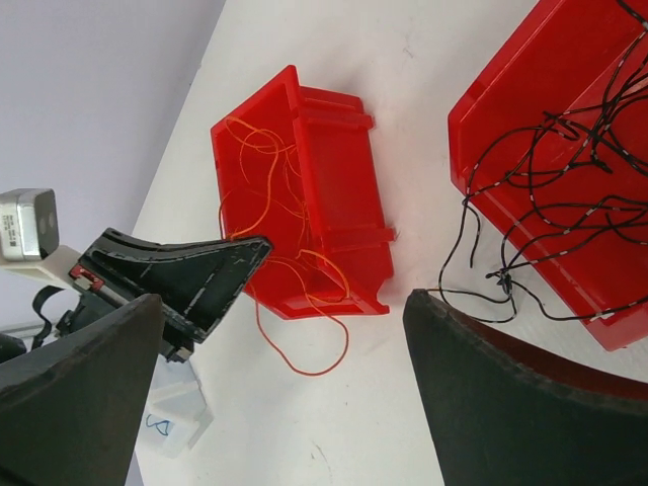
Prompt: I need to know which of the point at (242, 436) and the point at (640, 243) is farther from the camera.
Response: the point at (242, 436)

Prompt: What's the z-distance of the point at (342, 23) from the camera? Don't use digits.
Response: thirty-seven centimetres

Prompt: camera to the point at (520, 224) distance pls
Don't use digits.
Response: twenty-three centimetres

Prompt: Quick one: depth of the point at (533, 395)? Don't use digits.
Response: eight centimetres

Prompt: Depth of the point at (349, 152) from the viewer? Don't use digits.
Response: thirty-three centimetres

